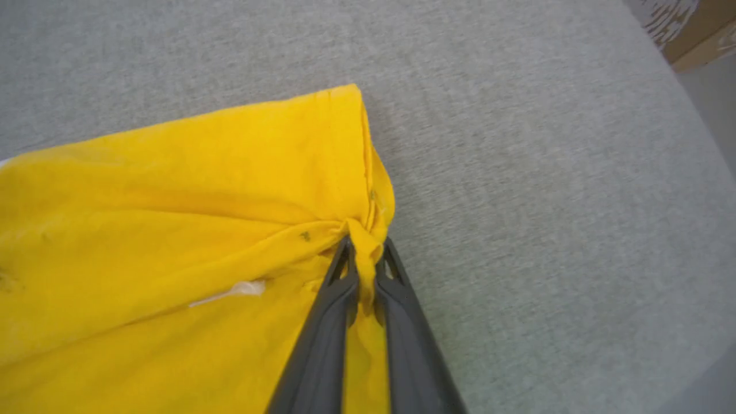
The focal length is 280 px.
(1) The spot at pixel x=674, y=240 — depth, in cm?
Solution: 12.2
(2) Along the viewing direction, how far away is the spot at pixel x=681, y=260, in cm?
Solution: 12.1
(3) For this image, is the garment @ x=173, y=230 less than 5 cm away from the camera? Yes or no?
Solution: no
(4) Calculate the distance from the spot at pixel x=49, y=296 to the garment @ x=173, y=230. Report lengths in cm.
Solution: 5.2
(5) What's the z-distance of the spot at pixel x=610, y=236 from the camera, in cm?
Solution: 12.1
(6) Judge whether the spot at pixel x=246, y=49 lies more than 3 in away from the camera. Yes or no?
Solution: yes
